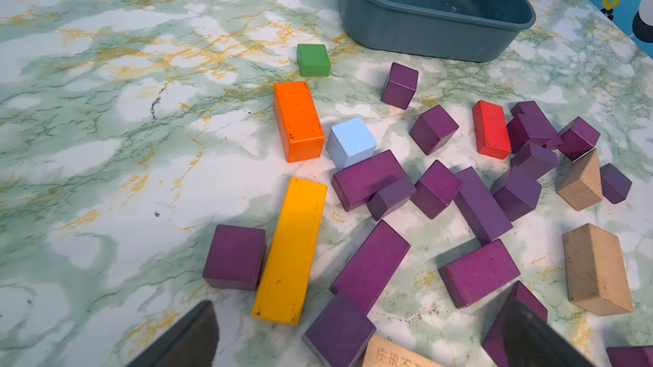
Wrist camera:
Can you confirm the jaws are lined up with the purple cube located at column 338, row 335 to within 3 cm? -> no
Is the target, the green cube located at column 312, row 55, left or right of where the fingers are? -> In this image, the green cube located at column 312, row 55 sits on the gripper's left.
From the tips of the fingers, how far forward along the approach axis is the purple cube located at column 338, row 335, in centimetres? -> Looking down the gripper's axis, the fingertips are behind the purple cube located at column 338, row 335 by 4.4 cm.
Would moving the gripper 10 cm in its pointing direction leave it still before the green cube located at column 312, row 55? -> yes
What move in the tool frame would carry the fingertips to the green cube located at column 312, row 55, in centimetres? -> The hand-frame displacement from the fingertips to the green cube located at column 312, row 55 is 4.3 cm to the left, 3.3 cm up and 24.8 cm forward.
